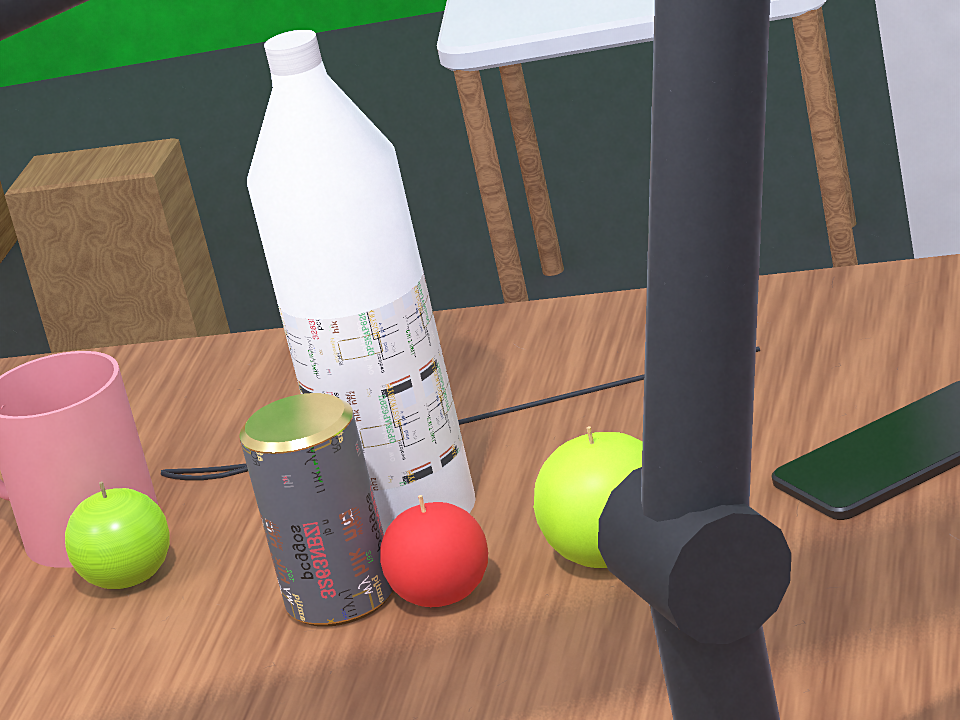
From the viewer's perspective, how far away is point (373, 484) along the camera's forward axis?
1.73 metres

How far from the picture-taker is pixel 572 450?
5.433ft

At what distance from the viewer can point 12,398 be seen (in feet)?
6.03

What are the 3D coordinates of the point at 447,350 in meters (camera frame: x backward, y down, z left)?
(-1.984, -0.006, 0.022)

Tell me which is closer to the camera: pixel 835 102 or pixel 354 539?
pixel 354 539

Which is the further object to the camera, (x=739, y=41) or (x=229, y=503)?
(x=229, y=503)

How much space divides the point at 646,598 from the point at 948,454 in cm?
42.1

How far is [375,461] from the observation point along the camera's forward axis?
172.4cm

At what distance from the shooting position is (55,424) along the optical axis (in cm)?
176.8

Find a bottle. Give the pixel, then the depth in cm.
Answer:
[354,280], 167.4 cm

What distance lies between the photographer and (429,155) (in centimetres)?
423.4

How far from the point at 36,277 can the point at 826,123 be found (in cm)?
92.3

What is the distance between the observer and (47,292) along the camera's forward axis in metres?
3.38

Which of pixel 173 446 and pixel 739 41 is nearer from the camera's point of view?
pixel 739 41

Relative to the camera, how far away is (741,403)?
129.7 centimetres

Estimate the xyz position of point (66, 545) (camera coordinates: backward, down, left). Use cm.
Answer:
(-175.9, 11.2, 25.0)

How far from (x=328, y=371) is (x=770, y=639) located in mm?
313

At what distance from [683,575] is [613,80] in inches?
122.18
